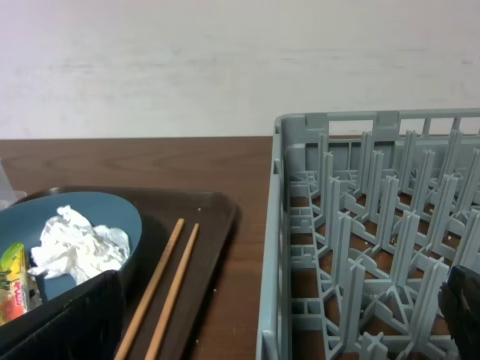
Measured at the fingertips, my distance to the round blue dish at <13, 225> is 38.4 cm.
